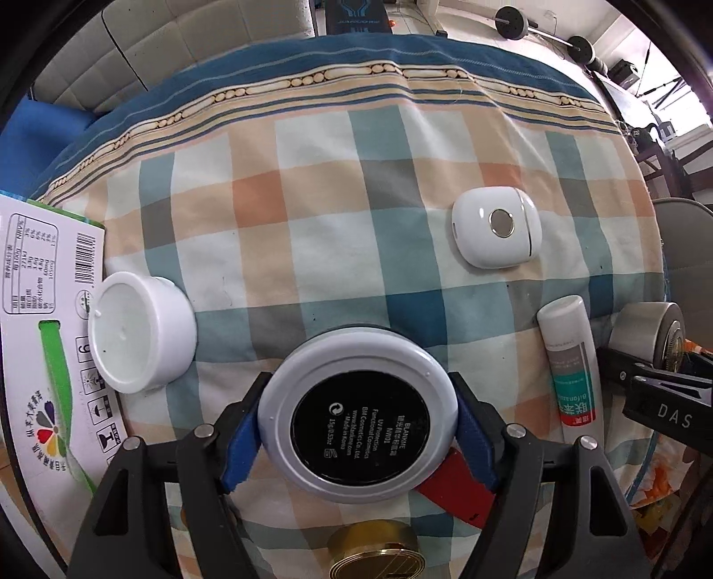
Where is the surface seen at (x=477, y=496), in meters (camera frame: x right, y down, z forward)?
(0.061, 0.100, 0.104)

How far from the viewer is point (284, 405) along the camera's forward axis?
84mm

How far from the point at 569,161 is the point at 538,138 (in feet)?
0.095

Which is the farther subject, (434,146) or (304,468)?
(434,146)

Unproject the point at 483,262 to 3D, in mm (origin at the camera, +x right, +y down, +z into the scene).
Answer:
(62, -20, 124)

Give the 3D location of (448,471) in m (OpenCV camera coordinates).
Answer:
(0.043, 0.082, 0.109)

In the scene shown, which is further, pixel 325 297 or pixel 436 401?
pixel 325 297

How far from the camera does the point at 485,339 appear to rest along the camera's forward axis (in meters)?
0.128

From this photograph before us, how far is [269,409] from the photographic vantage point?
84 mm

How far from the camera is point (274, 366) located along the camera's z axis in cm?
12.6

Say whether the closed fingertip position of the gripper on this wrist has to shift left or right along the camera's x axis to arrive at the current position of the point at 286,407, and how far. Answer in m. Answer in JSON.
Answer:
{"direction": "left", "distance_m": 0.024}

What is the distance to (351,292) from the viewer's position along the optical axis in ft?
0.416

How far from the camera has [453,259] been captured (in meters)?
0.128

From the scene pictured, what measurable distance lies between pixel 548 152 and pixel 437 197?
0.097m

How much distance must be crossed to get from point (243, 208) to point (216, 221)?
0.017 metres

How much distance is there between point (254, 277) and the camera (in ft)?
0.415

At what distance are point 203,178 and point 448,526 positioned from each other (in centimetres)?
25.4

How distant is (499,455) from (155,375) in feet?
0.458

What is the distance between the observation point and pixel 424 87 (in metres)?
0.127

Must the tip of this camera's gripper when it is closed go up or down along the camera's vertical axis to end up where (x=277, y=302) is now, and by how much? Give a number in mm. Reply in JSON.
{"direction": "up", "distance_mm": 35}

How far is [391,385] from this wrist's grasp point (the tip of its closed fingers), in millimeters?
47

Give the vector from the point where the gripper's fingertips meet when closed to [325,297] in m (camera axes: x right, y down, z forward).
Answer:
(-0.015, -0.037, -0.004)

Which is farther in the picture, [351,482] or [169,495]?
[169,495]

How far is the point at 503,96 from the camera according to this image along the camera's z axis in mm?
128

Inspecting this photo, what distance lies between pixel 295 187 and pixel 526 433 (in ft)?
0.473
